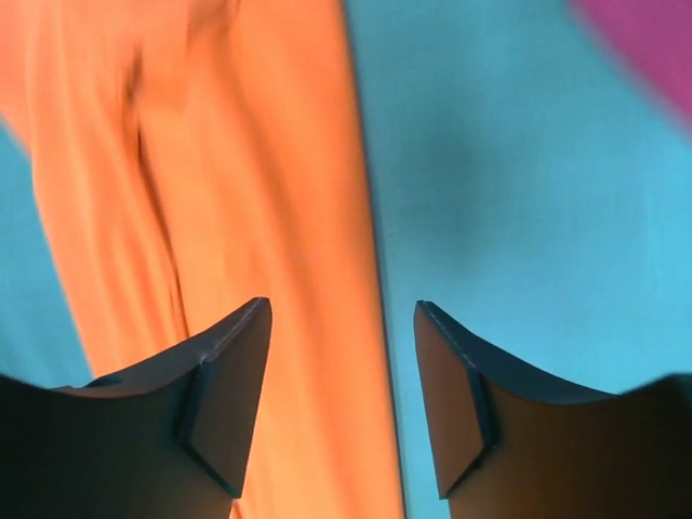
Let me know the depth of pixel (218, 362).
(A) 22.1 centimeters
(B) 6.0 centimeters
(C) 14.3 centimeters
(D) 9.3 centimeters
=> (D)
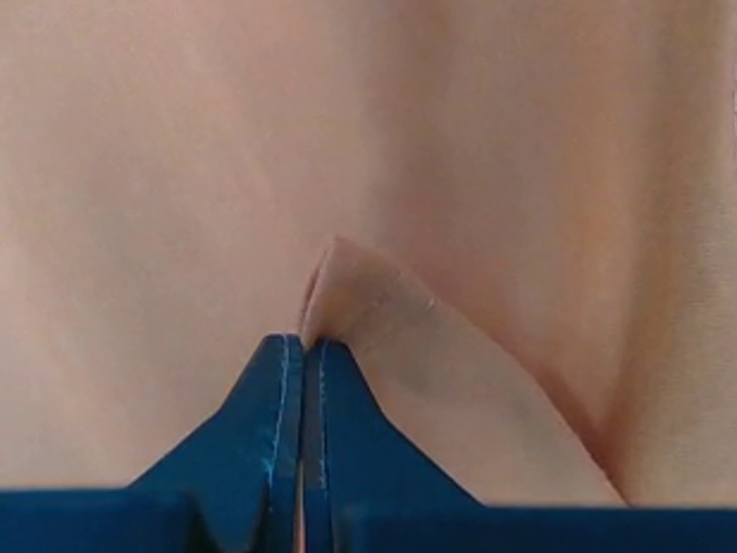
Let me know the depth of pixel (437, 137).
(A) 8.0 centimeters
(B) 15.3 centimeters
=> (B)
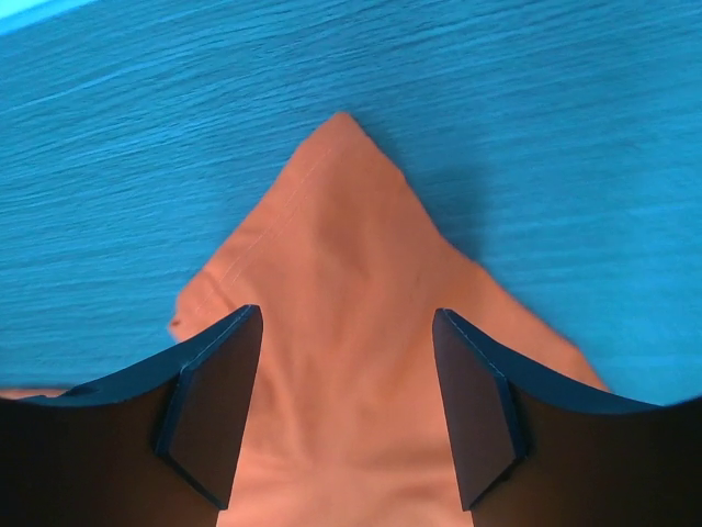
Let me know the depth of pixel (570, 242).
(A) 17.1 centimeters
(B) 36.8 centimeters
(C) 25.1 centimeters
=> (A)
